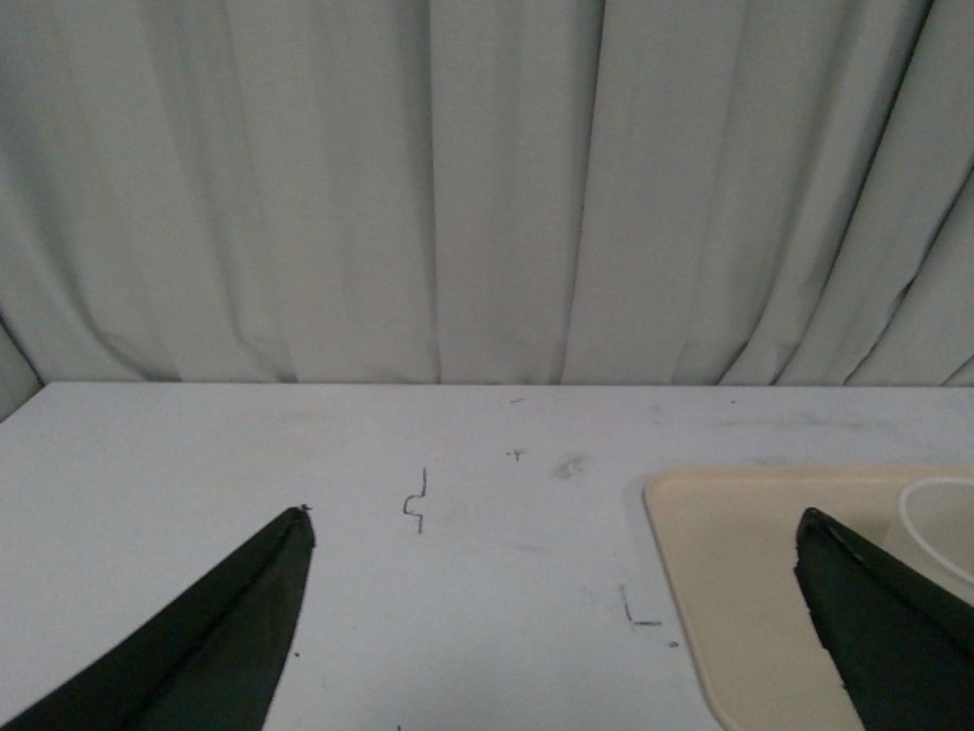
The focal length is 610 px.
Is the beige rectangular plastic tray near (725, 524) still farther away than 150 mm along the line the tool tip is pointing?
yes

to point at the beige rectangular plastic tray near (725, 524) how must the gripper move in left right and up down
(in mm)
168 to the right, then 250 down

